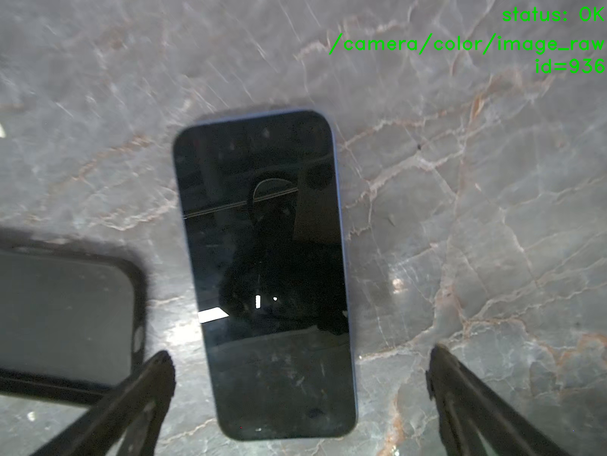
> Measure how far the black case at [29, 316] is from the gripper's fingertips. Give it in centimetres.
14.4 centimeters
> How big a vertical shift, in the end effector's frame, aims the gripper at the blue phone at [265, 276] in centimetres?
Up 1.2 centimeters
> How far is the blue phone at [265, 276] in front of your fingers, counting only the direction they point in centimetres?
3.3 centimeters
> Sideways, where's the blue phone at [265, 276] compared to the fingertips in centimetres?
Left 1.4 centimeters
